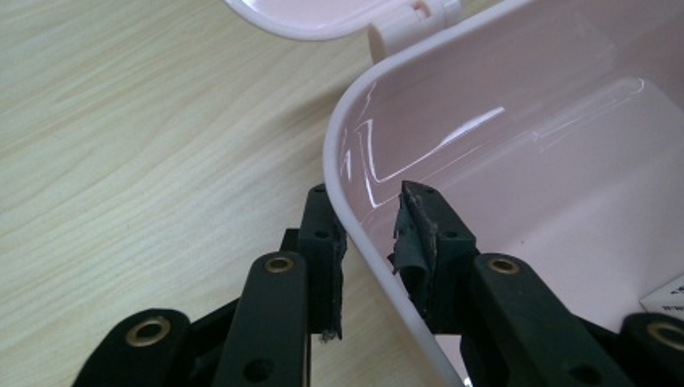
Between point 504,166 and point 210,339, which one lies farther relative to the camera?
point 504,166

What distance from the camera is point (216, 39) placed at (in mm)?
237

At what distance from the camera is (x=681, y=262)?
0.588ft

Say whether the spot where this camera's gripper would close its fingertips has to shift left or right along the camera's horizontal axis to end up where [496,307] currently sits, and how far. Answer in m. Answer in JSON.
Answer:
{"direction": "right", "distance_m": 0.018}

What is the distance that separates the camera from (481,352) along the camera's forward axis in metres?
0.071

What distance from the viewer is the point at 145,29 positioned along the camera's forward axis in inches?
9.53

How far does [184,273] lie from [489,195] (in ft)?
0.568

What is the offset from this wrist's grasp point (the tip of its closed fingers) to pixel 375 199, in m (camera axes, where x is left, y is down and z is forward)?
(-0.009, -0.004, 0.082)

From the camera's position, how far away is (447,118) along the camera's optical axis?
19.2cm

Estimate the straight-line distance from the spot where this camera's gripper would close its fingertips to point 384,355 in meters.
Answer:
0.096

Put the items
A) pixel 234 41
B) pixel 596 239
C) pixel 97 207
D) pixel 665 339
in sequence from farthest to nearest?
1. pixel 234 41
2. pixel 97 207
3. pixel 596 239
4. pixel 665 339

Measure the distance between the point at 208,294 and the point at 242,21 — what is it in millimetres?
181

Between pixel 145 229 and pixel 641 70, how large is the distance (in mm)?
309

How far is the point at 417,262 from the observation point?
0.084m

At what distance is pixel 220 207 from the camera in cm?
20.1

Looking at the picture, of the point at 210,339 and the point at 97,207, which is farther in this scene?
the point at 97,207

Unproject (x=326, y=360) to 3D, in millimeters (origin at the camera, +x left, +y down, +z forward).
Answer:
(8, 84, 175)

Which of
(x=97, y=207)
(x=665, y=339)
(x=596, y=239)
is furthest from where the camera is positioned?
(x=97, y=207)

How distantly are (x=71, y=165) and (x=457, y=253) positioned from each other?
237mm

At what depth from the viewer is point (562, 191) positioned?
0.193 m

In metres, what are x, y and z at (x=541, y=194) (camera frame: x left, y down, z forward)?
(-0.110, 0.000, 0.192)

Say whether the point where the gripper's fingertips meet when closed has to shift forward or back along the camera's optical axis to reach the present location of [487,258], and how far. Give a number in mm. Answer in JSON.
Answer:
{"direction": "back", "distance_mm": 39}

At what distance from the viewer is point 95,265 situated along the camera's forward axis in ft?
0.639

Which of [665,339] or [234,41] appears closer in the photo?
[665,339]

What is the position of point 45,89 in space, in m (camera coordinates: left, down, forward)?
(0.197, -0.069, 0.231)

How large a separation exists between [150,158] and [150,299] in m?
0.083

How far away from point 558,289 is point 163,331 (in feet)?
0.611
